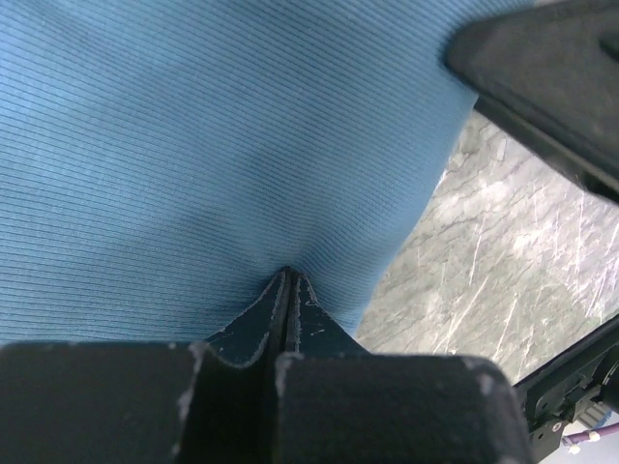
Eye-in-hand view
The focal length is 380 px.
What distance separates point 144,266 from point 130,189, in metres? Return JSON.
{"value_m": 0.026}

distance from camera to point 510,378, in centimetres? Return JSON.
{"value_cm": 27.9}

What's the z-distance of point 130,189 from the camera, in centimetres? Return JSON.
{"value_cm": 11.4}

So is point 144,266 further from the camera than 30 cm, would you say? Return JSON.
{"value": false}

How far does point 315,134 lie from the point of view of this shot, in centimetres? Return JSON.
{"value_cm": 12.3}

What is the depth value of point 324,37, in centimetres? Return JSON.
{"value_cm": 10.7}

